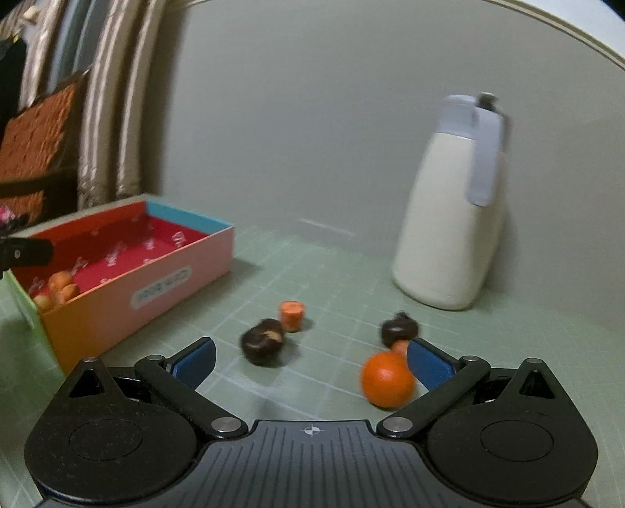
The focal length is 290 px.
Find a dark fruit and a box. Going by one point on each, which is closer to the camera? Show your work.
Dark fruit: pixel (402, 327), depth ≈ 24.8 cm
Box: pixel (137, 258), depth ≈ 32.6 cm
Comparison: 24.8 < 32.6
Closer to the camera: dark fruit
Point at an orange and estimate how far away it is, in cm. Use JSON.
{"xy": [387, 381], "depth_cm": 17.9}
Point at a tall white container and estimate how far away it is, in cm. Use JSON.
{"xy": [456, 205], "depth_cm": 28.8}
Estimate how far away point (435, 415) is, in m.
0.059
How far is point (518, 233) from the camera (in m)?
0.396
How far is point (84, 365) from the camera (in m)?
0.071
